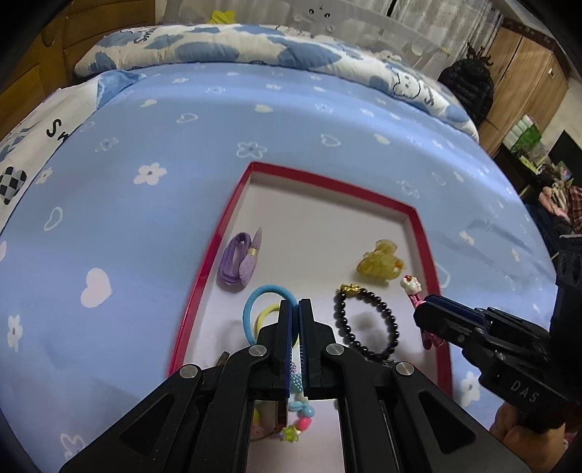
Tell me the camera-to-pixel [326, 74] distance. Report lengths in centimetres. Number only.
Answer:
62.8
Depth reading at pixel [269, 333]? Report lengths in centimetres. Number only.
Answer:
9.1
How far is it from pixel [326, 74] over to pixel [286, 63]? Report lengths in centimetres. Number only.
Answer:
15.3
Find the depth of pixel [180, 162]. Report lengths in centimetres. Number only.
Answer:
23.9
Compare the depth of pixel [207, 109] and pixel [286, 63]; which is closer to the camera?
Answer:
pixel [207, 109]
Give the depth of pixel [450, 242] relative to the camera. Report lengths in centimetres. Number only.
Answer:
27.9
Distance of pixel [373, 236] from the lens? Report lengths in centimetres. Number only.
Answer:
24.2
